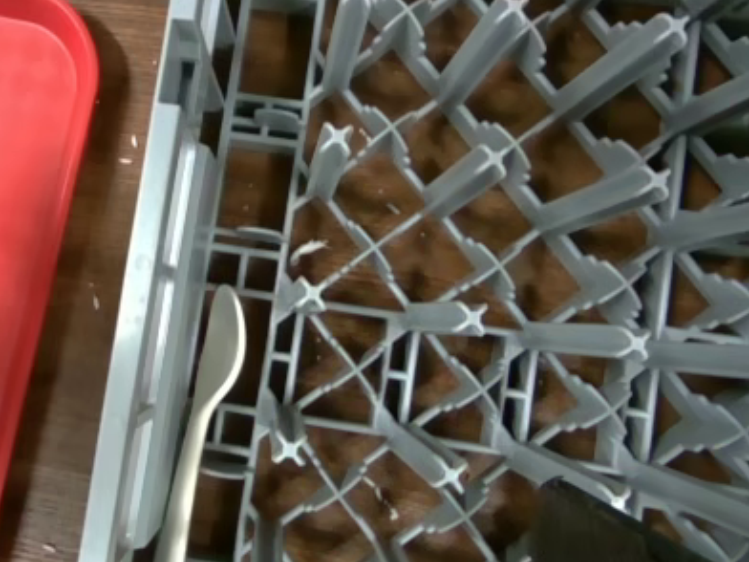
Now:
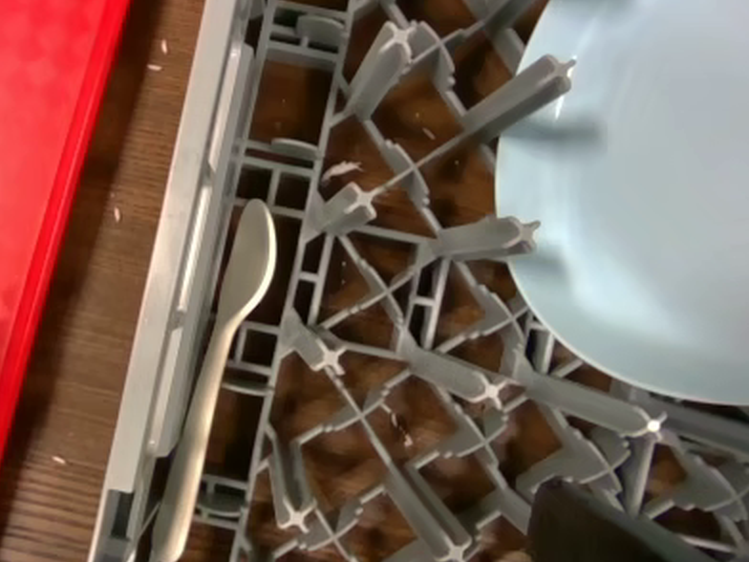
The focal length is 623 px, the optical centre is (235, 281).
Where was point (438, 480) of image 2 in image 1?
[426, 554]
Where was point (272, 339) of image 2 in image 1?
[249, 420]
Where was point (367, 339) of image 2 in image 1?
[347, 413]
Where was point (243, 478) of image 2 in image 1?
out of view
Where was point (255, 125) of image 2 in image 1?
[223, 210]
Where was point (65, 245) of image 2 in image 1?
[46, 335]
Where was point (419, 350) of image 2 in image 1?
[394, 425]
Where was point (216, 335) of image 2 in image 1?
[193, 419]
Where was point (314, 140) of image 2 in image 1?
[278, 225]
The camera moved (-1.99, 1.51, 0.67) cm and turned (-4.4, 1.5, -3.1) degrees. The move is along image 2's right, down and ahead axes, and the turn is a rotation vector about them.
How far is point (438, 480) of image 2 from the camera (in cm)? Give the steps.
Same point in image 1: (426, 554)
Lens distortion: small
Without the rotation = (426, 554) rotated by (4.4, -1.5, 3.1) degrees = (390, 506)
Disparity in x = 390 - 438 = -48 px
Pixels from centre = 390 - 235 = 155 px
Depth = (focal length * move right - pixels from centre * move ahead) / disparity = (623 * (-1.99) - 155 * 0.67) / (-48) = (-1239.77 - 103.85) / (-48) = -1343.62 / (-48) = 28.0 cm
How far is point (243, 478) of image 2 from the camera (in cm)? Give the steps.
Same point in image 1: out of view, so can't triangulate
Estimated depth ≈ 28.0 cm
